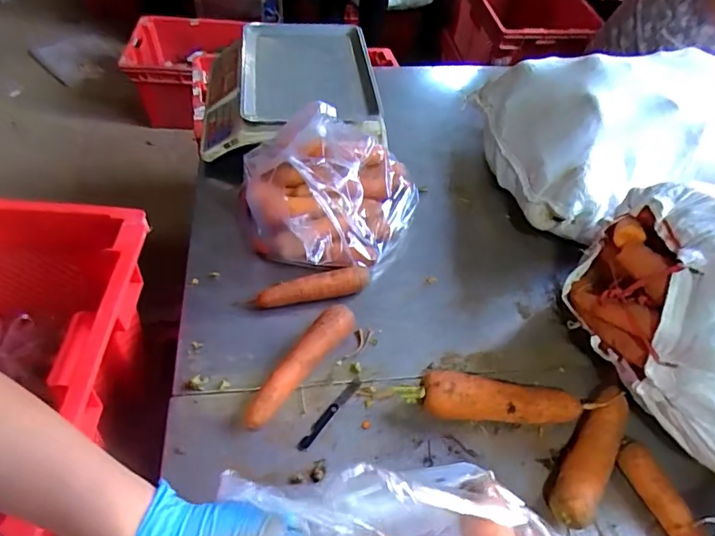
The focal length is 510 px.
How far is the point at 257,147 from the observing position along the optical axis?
0.819 meters

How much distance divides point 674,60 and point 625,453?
62.3cm

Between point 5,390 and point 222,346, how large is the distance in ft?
1.086

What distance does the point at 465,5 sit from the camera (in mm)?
2247

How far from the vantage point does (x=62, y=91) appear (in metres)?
2.183

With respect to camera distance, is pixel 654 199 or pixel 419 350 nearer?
pixel 654 199

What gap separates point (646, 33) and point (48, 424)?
149.4 cm

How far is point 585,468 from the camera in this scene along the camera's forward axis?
58.2 centimetres

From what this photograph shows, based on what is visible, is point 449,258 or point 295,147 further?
point 449,258

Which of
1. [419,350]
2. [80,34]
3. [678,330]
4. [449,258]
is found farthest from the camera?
[80,34]

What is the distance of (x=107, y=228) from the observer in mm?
688

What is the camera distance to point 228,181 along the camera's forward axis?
919 mm

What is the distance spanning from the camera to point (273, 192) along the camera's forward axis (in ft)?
2.568

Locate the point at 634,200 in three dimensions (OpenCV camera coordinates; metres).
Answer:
(0.337, -0.083, 0.627)

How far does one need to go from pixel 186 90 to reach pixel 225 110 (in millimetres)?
1170

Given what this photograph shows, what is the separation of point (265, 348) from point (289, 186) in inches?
10.82

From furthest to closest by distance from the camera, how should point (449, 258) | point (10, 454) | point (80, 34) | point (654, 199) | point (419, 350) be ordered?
point (80, 34)
point (449, 258)
point (419, 350)
point (654, 199)
point (10, 454)

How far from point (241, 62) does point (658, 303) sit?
781mm

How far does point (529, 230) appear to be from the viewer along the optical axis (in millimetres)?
869

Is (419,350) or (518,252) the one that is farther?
(518,252)

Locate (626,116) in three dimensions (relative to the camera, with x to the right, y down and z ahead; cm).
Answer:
(39.2, -22.1, 74.8)

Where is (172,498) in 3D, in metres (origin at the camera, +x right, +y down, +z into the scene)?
(-0.127, 0.158, 0.350)

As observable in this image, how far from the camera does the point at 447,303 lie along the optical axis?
763 millimetres
